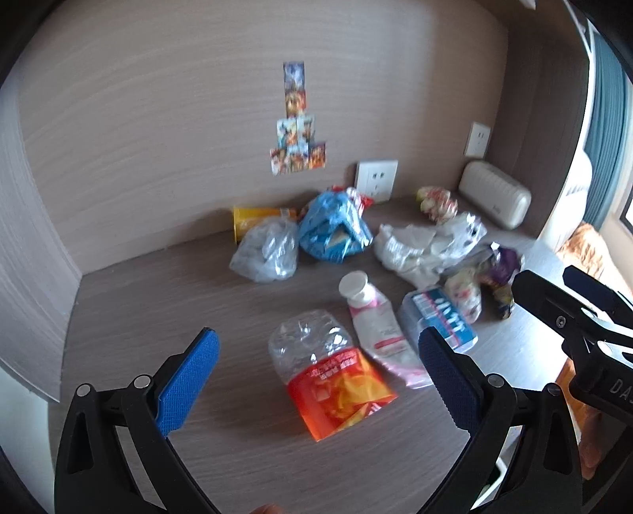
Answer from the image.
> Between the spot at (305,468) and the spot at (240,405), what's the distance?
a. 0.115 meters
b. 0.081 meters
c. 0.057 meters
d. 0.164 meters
b
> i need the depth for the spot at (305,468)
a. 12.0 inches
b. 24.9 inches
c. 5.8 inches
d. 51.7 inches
c
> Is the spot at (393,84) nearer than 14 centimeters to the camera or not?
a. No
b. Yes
a
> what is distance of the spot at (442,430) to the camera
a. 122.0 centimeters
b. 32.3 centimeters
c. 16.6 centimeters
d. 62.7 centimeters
c
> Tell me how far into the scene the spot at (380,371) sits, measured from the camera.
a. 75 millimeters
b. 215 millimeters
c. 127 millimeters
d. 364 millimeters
b
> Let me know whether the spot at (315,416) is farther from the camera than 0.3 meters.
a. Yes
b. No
b
